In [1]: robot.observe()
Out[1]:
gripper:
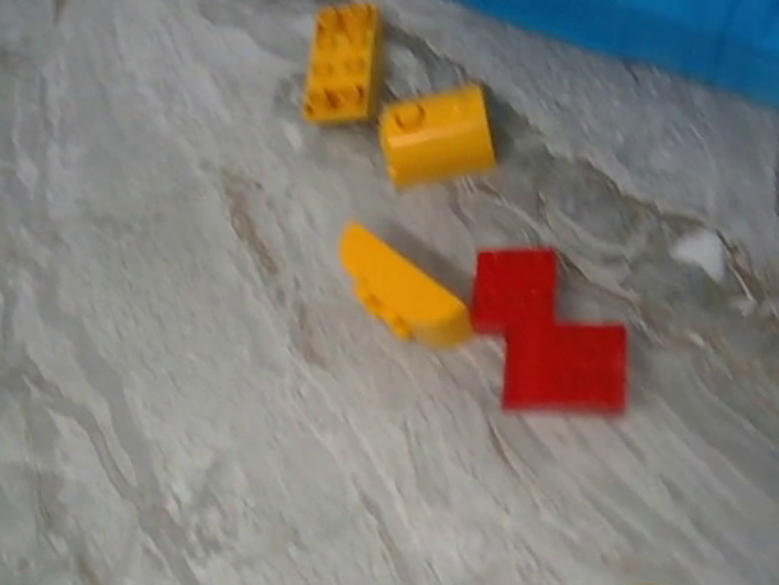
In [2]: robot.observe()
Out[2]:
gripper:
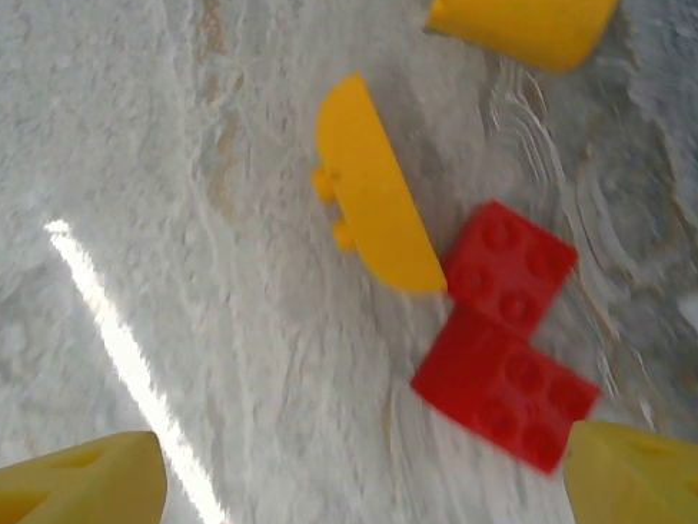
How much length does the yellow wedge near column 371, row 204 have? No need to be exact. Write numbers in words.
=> six centimetres
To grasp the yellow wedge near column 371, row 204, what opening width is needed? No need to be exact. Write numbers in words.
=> two centimetres
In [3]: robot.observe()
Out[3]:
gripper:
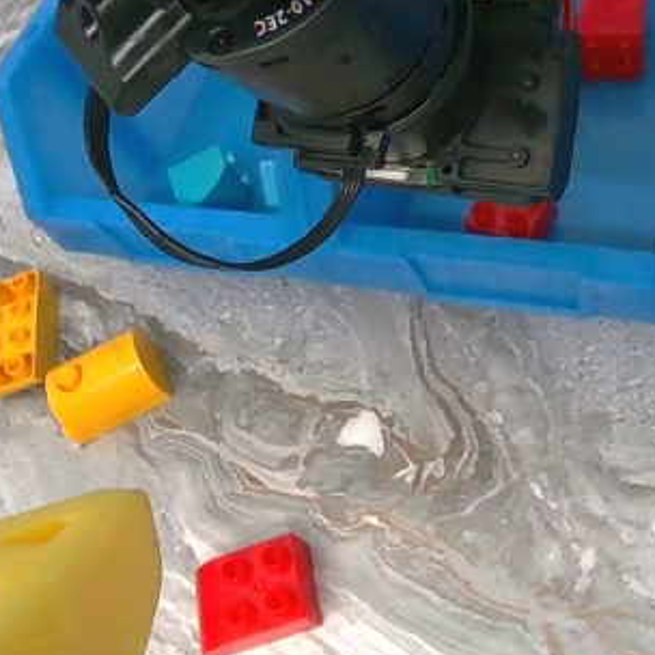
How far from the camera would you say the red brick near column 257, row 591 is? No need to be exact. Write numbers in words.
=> thirty-one centimetres
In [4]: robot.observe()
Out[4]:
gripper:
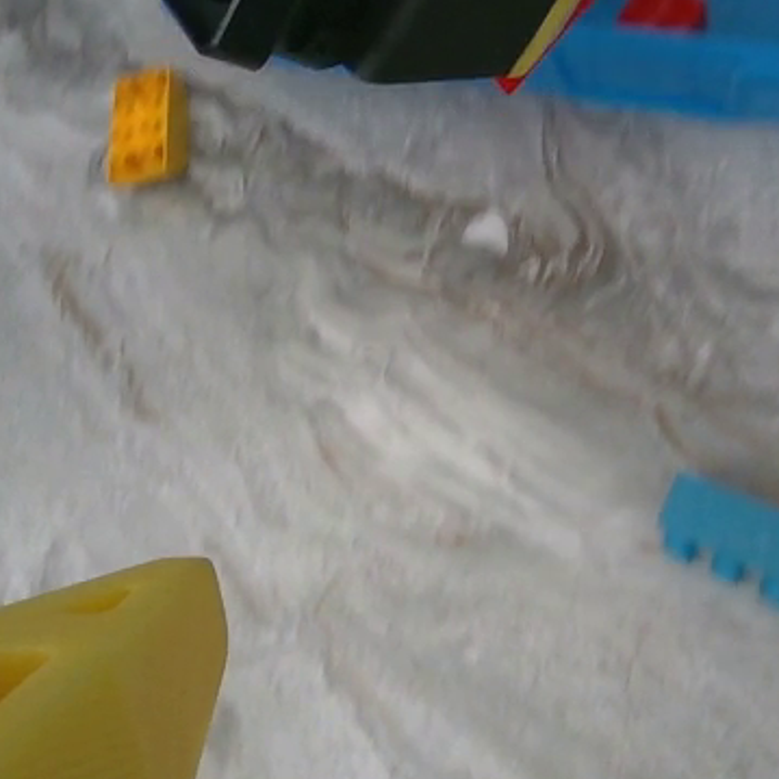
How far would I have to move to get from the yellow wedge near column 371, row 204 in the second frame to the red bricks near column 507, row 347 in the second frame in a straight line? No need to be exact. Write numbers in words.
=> six centimetres
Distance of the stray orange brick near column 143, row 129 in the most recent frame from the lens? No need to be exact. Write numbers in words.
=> forty-one centimetres
